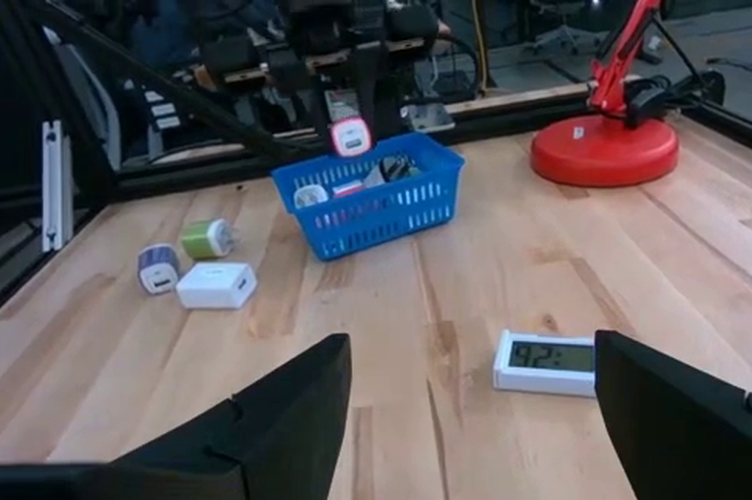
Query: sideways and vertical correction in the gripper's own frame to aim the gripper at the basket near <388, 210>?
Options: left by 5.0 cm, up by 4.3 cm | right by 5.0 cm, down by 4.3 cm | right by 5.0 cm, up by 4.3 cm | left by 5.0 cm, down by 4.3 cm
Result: left by 5.0 cm, down by 4.3 cm
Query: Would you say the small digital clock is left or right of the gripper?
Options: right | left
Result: right
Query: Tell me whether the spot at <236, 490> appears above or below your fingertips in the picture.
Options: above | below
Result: below
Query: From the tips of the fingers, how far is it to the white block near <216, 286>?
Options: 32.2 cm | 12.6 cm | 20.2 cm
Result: 32.2 cm
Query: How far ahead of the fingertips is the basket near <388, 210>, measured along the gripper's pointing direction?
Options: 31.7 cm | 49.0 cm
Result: 31.7 cm
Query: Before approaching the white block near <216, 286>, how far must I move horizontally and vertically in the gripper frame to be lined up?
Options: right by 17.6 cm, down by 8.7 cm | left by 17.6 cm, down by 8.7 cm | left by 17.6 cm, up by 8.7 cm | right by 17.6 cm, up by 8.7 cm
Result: left by 17.6 cm, down by 8.7 cm
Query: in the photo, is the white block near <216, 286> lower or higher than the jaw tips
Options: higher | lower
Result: higher
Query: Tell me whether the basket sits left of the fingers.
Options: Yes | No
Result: Yes
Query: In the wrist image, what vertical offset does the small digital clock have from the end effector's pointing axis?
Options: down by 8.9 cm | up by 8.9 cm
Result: down by 8.9 cm
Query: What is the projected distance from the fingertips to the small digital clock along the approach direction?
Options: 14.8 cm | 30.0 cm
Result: 14.8 cm
